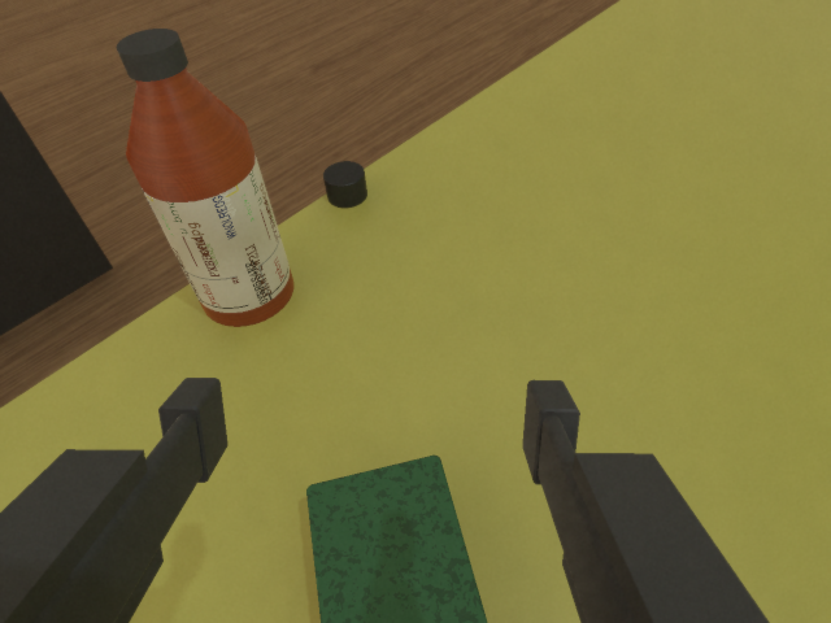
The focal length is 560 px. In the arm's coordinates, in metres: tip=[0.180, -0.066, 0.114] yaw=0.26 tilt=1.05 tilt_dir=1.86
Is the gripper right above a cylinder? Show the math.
Cylinder: at (346, 184)
Going straight down, the gripper lands at: (409, 584)
Error right in the picture ≈ -0.055 m
Error up in the picture ≈ 0.303 m
Picture right, in the arm's axes = (cos(yaw), sin(yaw)) = (cos(0.26), sin(0.26)) = (0.966, 0.257)
Picture up, in the arm's axes = (-sin(yaw), cos(yaw)) = (-0.257, 0.966)
Move = error right × picture right + error up × picture up = -0.055 × (0.966, 0.257) + 0.303 × (-0.257, 0.966) = (-0.131, 0.279) m
New position = tip + move = (0.180, -0.066) + (-0.131, 0.279) = (0.049, 0.213) m
Distance to move = √((-0.131)² + 0.279²) = 0.308 m
Lined up (within 0.02 m)? 0.308 ≥ 0.02, so no
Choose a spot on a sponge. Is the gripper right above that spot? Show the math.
Sponge: at (391, 548)
Going straight down, the gripper lands at: (409, 584)
Error right in the picture ≈ -0.008 m
Error up in the picture ≈ 0.016 m
Picture right, in the arm's axes = (cos(yaw), sin(yaw)) = (cos(0.26), sin(0.26)) = (0.966, 0.257)
Picture up, in the arm's axes = (-sin(yaw), cos(yaw)) = (-0.257, 0.966)
Move = error right × picture right + error up × picture up = -0.008 × (0.966, 0.257) + 0.016 × (-0.257, 0.966) = (-0.012, 0.013) m
New position = tip + move = (0.180, -0.066) + (-0.012, 0.013) = (0.168, -0.053) m
Distance to move = √((-0.012)² + 0.013²) = 0.018 m
Lined up (within 0.02 m)? 0.018 < 0.02, so yes
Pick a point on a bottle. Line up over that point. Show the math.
Bottle: at (204, 184)
Going straight down, the gripper lands at: (409, 584)
Error right in the picture ≈ -0.108 m
Error up in the picture ≈ 0.180 m
Picture right, in the arm's axes = (cos(yaw), sin(yaw)) = (cos(0.26), sin(0.26)) = (0.966, 0.257)
Picture up, in the arm's axes = (-sin(yaw), cos(yaw)) = (-0.257, 0.966)
Move = error right × picture right + error up × picture up = -0.108 × (0.966, 0.257) + 0.180 × (-0.257, 0.966) = (-0.151, 0.146) m
New position = tip + move = (0.180, -0.066) + (-0.151, 0.146) = (0.029, 0.080) m
Distance to move = √((-0.151)² + 0.146²) = 0.210 m
Lined up before moving (within 0.02 m)? 0.210 ≥ 0.02, so no
